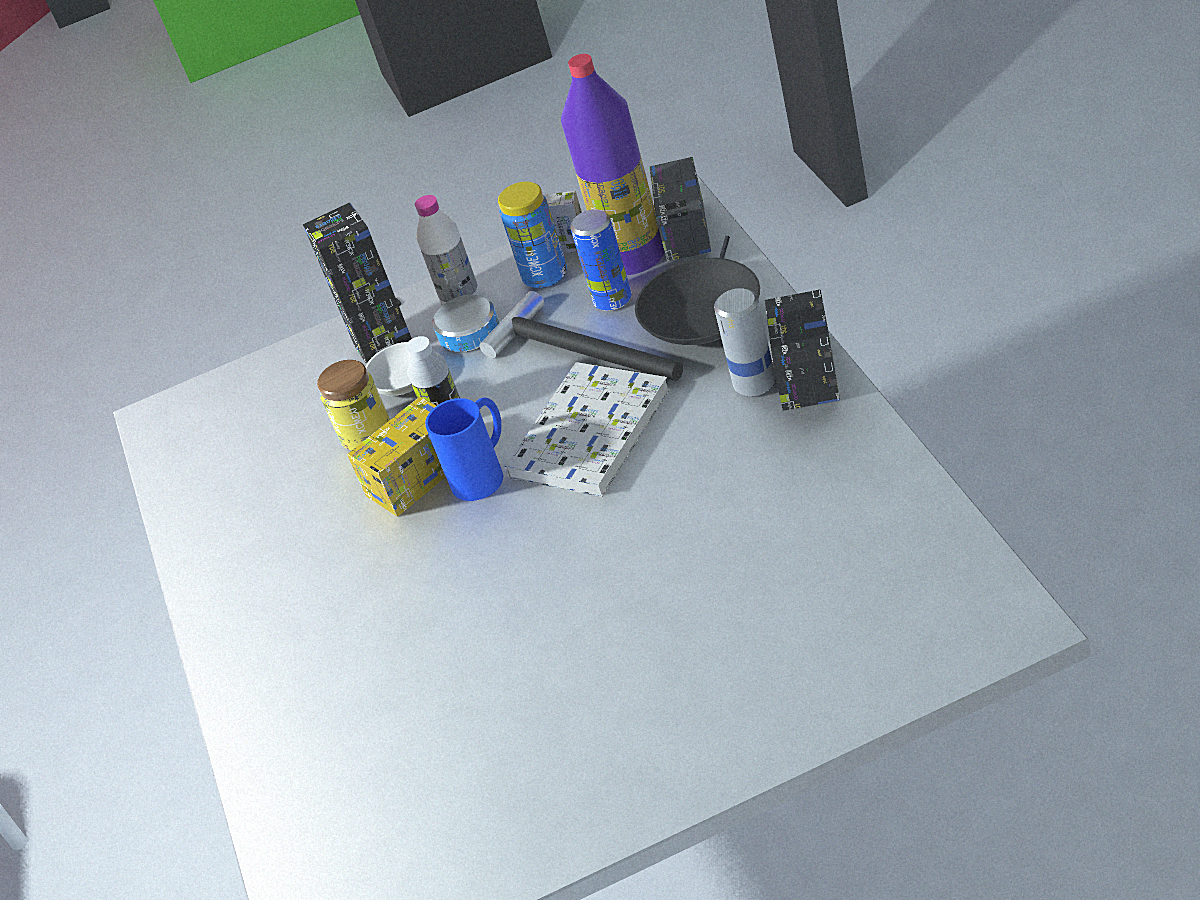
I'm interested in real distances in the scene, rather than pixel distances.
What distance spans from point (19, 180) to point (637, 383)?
9.547 feet

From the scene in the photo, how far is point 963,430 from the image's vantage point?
3.21 meters

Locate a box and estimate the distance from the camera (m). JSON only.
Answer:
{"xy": [398, 460], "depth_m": 2.157}

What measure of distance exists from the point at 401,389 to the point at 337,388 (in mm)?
118

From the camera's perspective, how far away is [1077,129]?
3760 millimetres

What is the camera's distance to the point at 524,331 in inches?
93.15

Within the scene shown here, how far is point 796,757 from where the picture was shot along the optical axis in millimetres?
1803

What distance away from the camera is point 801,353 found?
2129mm

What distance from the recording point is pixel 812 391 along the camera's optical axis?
2.15 meters

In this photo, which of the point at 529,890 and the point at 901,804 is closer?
the point at 529,890

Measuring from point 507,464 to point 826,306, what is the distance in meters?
1.49

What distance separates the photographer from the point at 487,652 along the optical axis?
2000 millimetres

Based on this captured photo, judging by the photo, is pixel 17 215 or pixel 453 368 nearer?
pixel 453 368

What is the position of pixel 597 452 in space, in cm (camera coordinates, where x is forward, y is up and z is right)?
(216.3, -0.3, -0.3)

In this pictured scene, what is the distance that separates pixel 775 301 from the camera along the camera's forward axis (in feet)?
7.25

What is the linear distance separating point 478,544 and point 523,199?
50.6 centimetres

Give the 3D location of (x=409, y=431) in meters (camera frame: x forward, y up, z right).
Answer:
(2.186, 0.022, -0.231)
